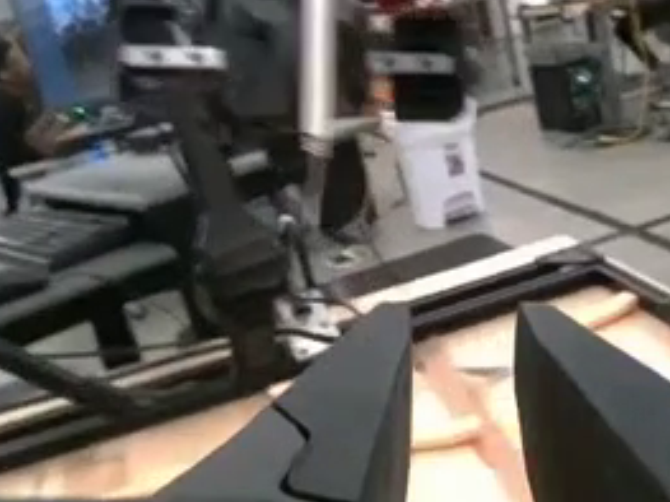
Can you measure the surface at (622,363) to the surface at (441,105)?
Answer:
Looks like 38.4 cm.
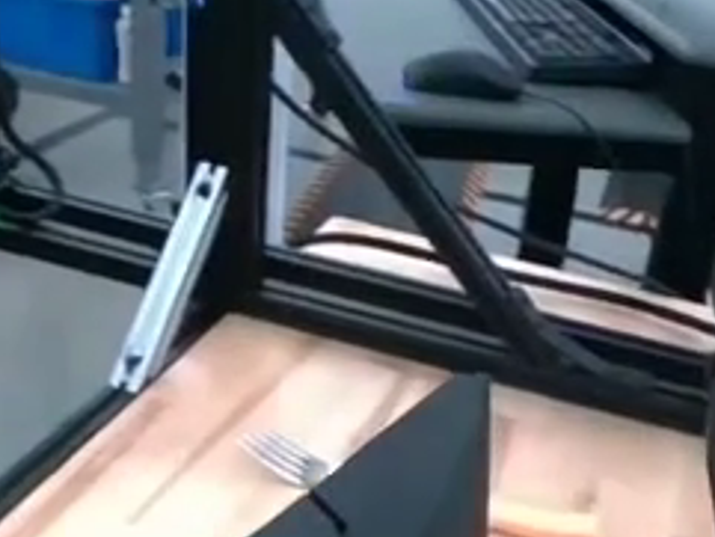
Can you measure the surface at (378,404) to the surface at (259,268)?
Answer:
Looks like 13.9 cm.
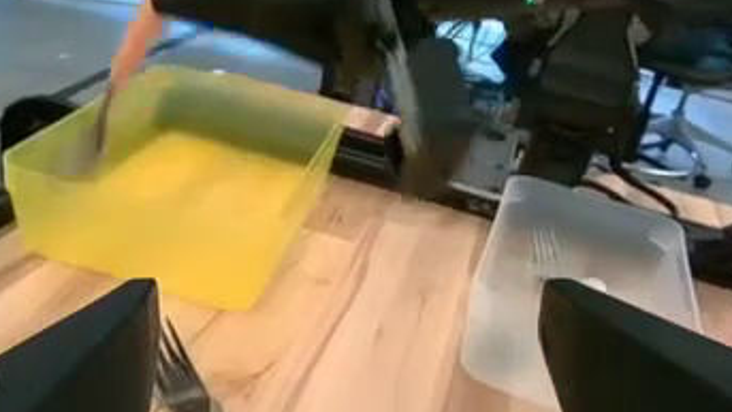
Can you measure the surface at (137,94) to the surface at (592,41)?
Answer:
Looks like 37.5 cm.
